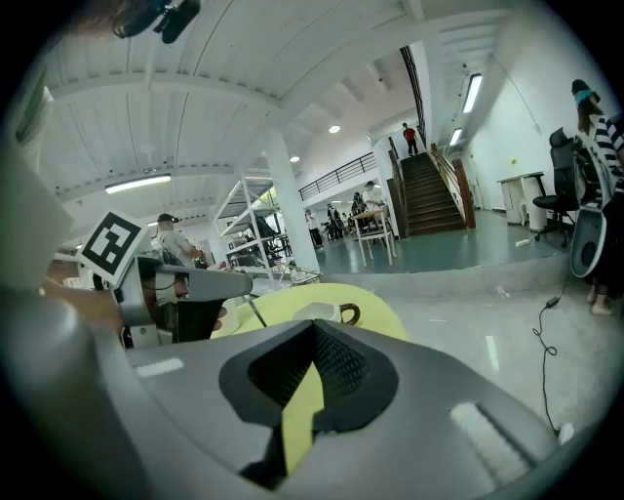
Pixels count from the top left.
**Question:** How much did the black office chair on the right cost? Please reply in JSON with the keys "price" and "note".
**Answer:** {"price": null, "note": "The photo can't show what the chair cost, so I can't tell."}

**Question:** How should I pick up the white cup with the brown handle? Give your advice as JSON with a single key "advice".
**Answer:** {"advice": "Grip it gently by the handle or around the body, keep it level in case there is something inside, and avoid squeezing hard since it may be breakable."}

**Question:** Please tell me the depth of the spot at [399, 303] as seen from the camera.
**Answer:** 1.3m

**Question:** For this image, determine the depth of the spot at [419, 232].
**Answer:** 2.5m

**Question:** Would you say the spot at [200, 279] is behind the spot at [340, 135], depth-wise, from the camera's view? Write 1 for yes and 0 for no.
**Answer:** 0

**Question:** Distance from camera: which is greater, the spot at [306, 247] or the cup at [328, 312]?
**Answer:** the spot at [306, 247]

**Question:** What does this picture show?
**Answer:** A fisheye view past grey gripper jaws over a yellow-green surface with a white cup on it, in a big white-walled indoor space with a staircase and several people in the background.

